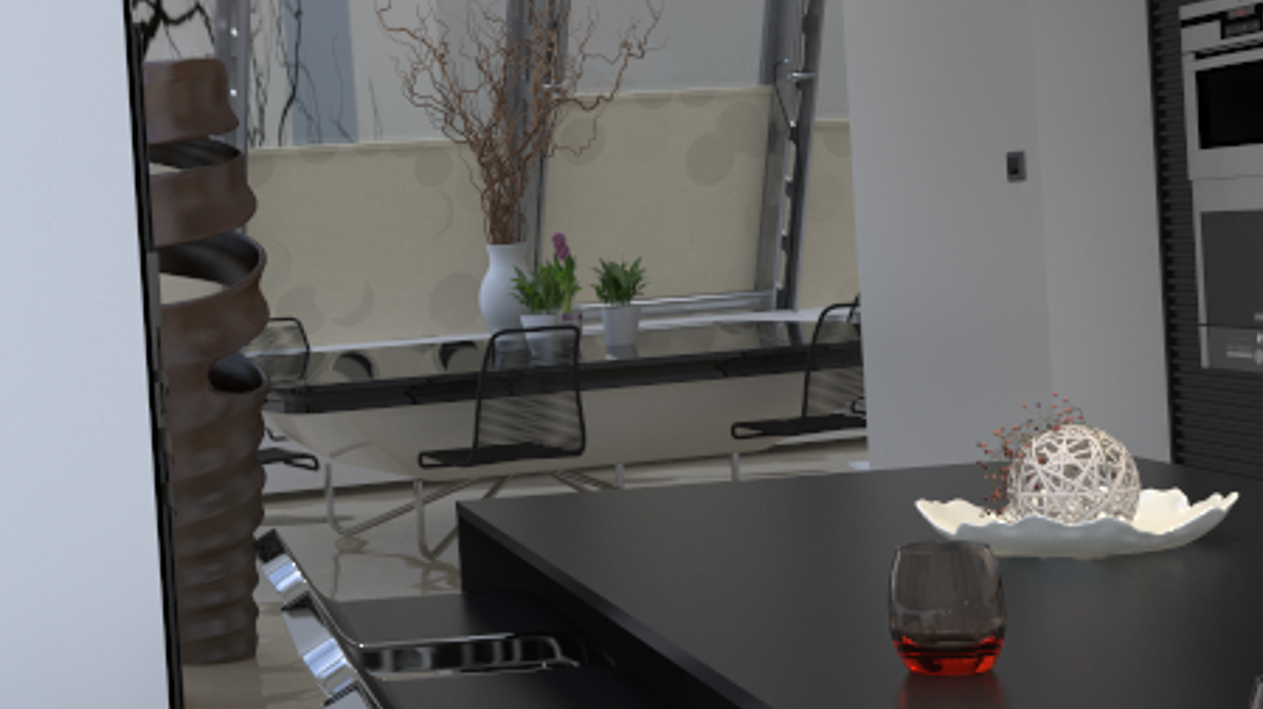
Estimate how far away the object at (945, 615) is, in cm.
209.6
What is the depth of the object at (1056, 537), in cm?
282.3
